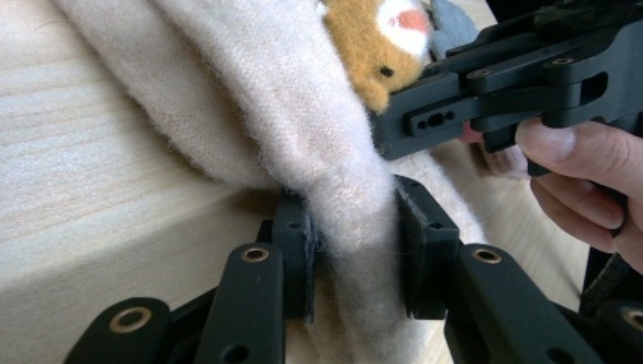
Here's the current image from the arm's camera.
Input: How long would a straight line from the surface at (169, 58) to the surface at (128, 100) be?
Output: ~2.8 cm
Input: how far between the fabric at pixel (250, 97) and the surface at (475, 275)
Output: ~5.8 cm
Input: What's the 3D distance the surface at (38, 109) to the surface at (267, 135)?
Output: ~5.8 cm
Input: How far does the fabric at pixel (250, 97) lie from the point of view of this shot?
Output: ~7.2 cm
